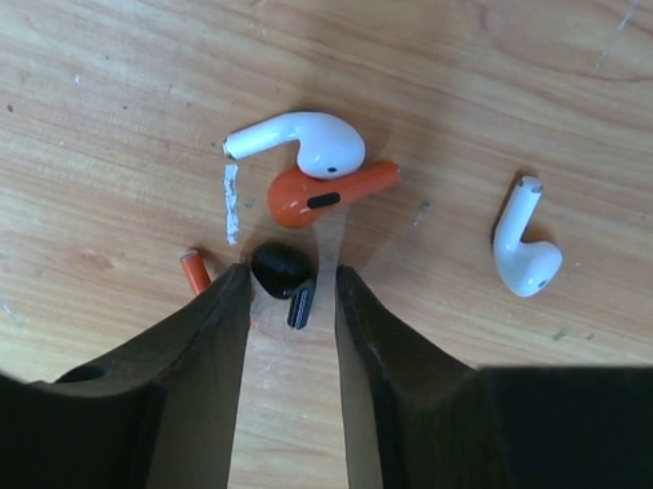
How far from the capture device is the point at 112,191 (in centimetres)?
13.7

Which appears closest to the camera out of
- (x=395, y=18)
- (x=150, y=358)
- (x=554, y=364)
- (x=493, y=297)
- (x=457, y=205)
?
(x=150, y=358)

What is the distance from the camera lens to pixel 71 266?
15.5cm

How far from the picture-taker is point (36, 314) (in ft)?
0.56

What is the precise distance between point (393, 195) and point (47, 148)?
9.0 centimetres

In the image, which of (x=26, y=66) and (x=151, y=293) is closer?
(x=26, y=66)

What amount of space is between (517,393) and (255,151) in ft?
0.33

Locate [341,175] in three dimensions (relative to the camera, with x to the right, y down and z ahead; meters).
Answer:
(0.003, -0.016, 0.121)

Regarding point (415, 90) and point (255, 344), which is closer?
point (415, 90)

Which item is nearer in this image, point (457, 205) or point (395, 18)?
point (395, 18)

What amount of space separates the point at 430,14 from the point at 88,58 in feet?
0.25

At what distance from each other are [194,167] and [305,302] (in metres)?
0.05

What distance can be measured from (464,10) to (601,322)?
10.6cm

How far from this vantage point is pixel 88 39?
112 millimetres

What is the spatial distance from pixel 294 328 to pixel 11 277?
9.0 centimetres

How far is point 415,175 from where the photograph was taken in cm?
13.0

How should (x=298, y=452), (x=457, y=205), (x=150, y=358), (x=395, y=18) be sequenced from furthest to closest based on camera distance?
(x=298, y=452) > (x=457, y=205) > (x=395, y=18) > (x=150, y=358)

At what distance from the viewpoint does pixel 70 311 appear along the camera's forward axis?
16.7cm

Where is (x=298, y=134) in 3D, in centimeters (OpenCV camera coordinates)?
(-0.6, -2.5, 11.8)

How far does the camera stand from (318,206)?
0.395ft

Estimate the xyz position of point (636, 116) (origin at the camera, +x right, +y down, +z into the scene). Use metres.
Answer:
(0.071, -0.029, 0.119)

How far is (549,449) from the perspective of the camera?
32mm

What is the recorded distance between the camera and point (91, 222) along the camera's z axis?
0.472 feet
